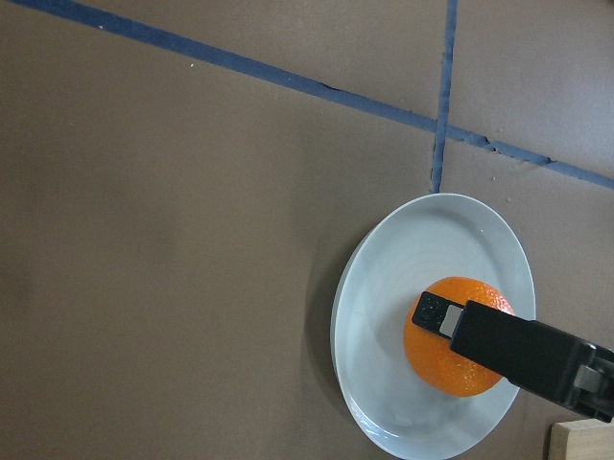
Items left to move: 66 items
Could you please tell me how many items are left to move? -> There are 66 items left to move.
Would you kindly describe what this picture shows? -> A dark gripper reaches over an orange, round object on a white plate, which rests on a brownish tiled surface with blue lines.
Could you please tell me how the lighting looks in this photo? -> The lighting is rather dim, though the scene is still clear enough to make out.
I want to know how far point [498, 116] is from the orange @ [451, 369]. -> The Euclidean distance from point [498, 116] to the orange @ [451, 369] measures 21.3 cm.
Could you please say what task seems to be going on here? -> Picking up or placing an orange
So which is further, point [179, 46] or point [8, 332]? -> Measured from the camera, the farther of point [179, 46] and point [8, 332] is point [179, 46].
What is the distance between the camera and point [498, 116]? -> The picture puts point [498, 116] at a depth of 36.8 cm.
